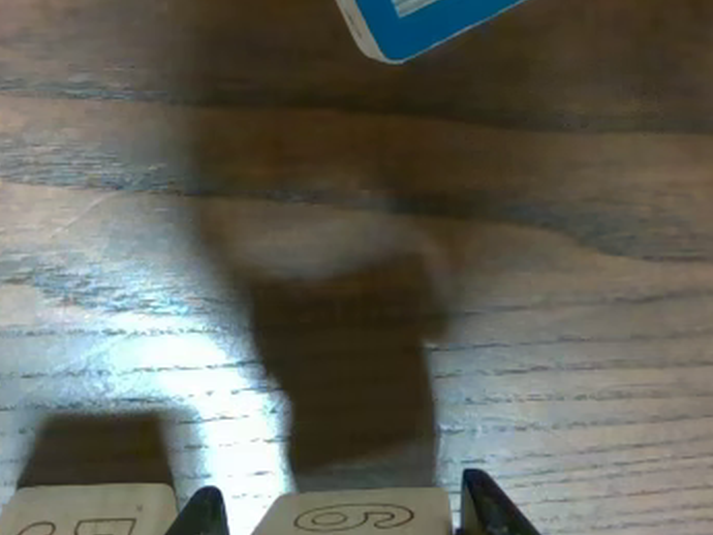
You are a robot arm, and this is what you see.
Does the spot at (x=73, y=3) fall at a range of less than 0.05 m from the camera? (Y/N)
N
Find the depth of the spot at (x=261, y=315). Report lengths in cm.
I'd say 11.1 cm.
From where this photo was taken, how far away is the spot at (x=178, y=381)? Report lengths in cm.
11.4 cm or so.
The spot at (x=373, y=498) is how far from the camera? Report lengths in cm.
Close to 10.4 cm.
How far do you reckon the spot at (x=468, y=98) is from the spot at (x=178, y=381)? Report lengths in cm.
Best guess: 6.6 cm.
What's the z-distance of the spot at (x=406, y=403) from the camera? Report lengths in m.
Somewhere near 0.118 m.
